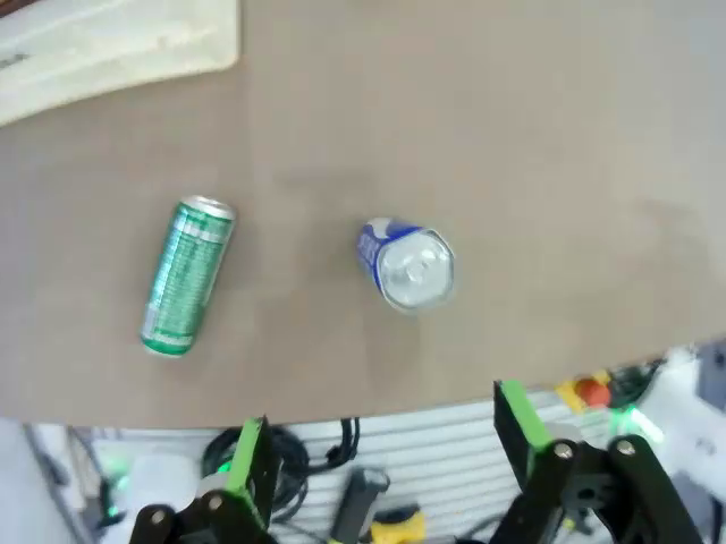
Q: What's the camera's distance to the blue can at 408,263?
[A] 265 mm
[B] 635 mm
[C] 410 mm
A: A
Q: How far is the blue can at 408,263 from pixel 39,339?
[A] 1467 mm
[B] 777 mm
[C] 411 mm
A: C
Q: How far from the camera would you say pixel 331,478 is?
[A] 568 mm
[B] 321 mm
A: A
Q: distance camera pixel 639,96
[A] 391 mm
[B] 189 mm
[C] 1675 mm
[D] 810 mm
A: A
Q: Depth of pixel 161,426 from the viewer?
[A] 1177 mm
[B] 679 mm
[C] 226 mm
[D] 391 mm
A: D
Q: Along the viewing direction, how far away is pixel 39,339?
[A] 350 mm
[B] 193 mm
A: A
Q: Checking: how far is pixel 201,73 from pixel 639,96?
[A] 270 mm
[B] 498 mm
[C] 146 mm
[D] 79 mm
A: B
